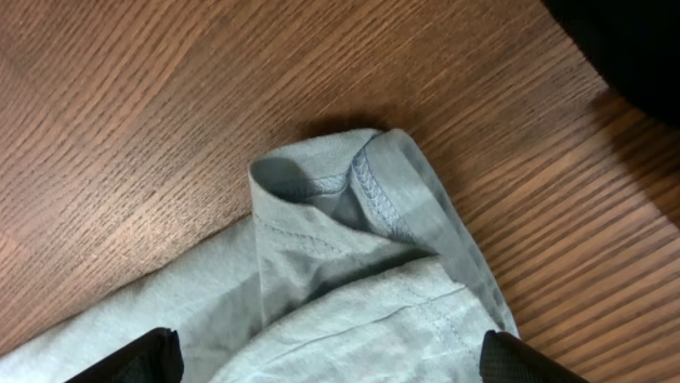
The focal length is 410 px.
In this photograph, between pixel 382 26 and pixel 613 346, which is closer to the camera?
pixel 382 26

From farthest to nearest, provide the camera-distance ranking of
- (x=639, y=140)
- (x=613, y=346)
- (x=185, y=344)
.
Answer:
(x=185, y=344), (x=613, y=346), (x=639, y=140)

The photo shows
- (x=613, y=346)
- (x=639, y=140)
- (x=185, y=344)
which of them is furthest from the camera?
(x=185, y=344)

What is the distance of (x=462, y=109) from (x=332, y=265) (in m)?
0.08

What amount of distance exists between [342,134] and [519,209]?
7.3cm

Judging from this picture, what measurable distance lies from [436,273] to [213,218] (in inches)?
3.80

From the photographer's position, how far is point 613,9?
12.9 centimetres

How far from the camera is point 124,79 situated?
0.530 feet

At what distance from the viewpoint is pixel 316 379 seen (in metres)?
0.19

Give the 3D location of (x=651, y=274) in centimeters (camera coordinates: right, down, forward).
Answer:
(11.9, 3.2, 15.6)

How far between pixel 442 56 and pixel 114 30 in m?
0.12

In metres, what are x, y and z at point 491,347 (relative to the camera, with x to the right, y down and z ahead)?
(0.034, 0.035, 0.091)

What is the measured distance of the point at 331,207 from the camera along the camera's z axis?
0.520ft

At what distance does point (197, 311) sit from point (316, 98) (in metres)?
0.12

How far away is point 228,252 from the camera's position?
0.18m

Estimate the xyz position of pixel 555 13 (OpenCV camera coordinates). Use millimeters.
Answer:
(69, -58, 133)

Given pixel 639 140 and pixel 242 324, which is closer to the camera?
pixel 639 140

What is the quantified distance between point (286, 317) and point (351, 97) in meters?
0.10

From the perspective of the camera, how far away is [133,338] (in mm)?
203

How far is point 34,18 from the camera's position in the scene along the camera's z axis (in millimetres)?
159

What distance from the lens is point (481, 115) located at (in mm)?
147

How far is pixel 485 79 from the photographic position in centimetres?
14.3

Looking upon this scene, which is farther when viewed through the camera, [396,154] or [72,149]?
[72,149]
